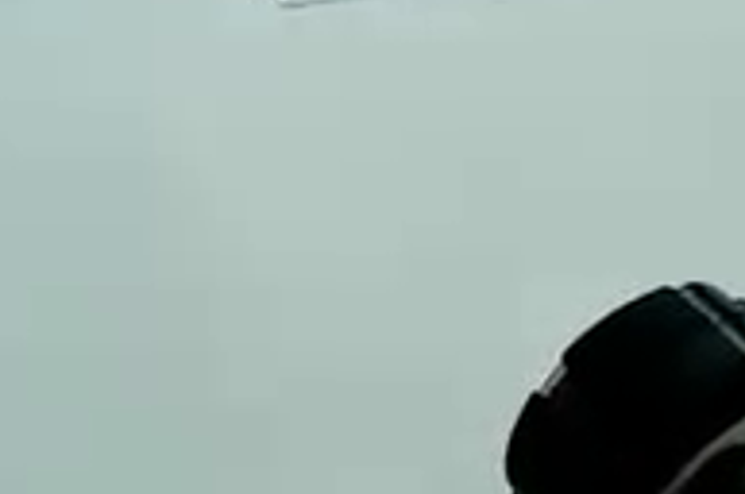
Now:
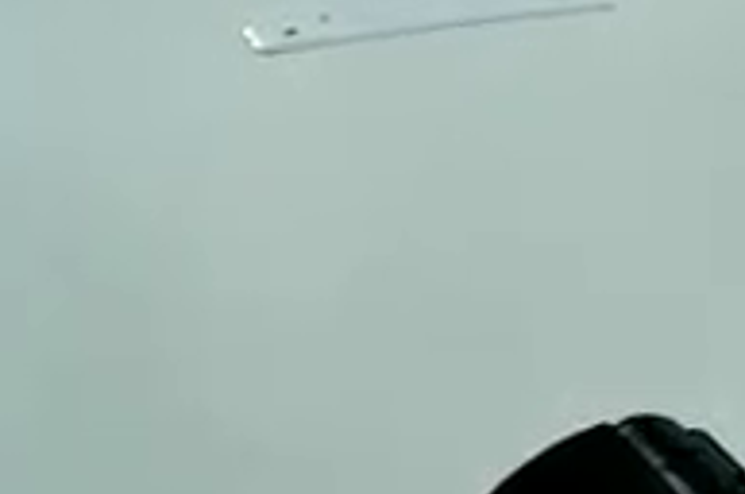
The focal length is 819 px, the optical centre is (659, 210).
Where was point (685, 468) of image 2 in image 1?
[738, 325]
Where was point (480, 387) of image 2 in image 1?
[523, 294]
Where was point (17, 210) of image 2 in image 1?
[58, 152]
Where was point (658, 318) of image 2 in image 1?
[685, 233]
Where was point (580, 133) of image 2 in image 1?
[600, 72]
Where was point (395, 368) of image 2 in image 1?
[442, 279]
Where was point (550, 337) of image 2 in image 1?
[585, 250]
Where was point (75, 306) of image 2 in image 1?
[124, 235]
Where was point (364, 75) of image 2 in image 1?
[389, 23]
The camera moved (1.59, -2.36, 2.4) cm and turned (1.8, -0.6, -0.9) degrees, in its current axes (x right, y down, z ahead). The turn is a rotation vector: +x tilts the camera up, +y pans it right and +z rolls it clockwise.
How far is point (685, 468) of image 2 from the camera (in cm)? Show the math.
Match in image 1: (738, 325)
Lens distortion: too large to triangulate
Depth ≈ 18.7 cm
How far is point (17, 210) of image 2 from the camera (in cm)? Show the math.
Match in image 1: (58, 152)
Lens distortion: too large to triangulate
Depth ≈ 31.1 cm
